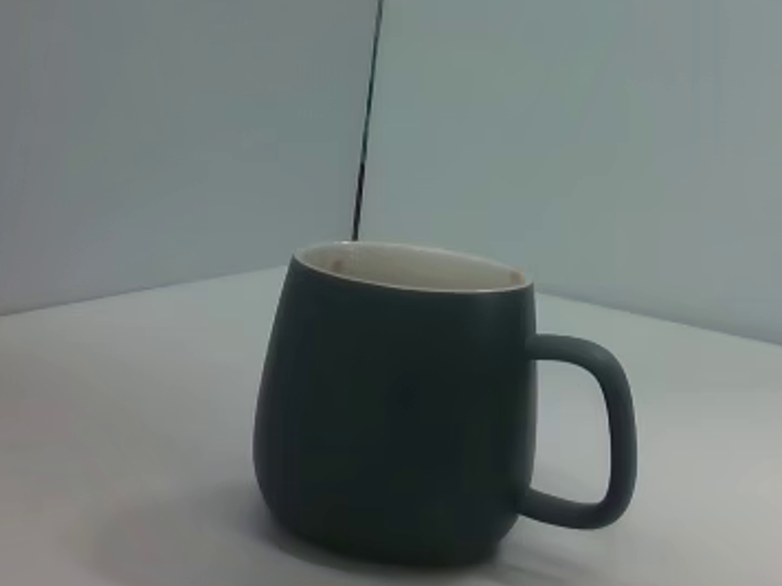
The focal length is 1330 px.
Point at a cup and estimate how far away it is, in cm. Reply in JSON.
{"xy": [396, 404], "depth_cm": 40.6}
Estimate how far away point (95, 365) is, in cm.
60.0
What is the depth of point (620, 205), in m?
0.822
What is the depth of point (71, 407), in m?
0.535
